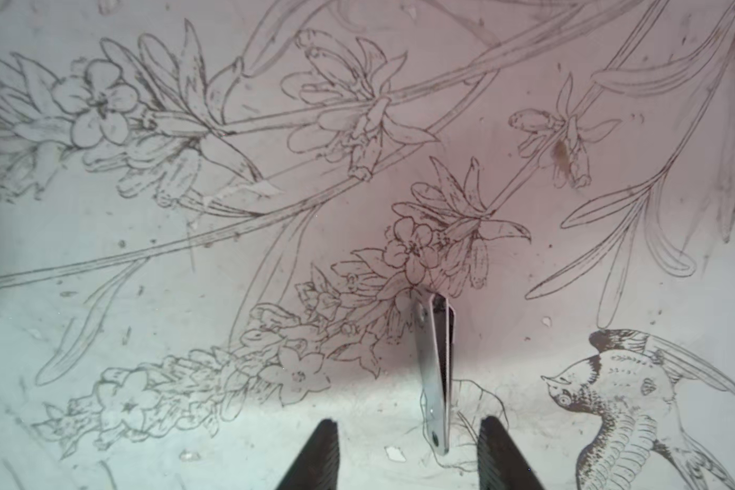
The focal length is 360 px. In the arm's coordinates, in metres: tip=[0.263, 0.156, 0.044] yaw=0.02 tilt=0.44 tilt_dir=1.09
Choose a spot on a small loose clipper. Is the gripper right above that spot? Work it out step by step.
Small loose clipper: at (435, 373)
Where the gripper would land: (389, 376)
Offset right in the picture: about 0.016 m
Offset up in the picture: about 0.002 m
Picture right, in the arm's axes = (cos(yaw), sin(yaw)) = (cos(0.02), sin(0.02)) = (1.000, 0.020)
Picture up, in the arm's axes = (-sin(yaw), cos(yaw)) = (-0.020, 1.000)
Move = offset right * picture right + offset up * picture up = 0.016 * (1.000, 0.020) + 0.002 * (-0.020, 1.000) = (0.016, 0.002) m
New position = tip + move = (0.263, 0.156) + (0.016, 0.002) = (0.279, 0.158) m
Distance to move = sqrt(0.016^2 + 0.002^2) = 0.016 m
Lined up (within 0.02 m)? 0.016 < 0.02, so yes
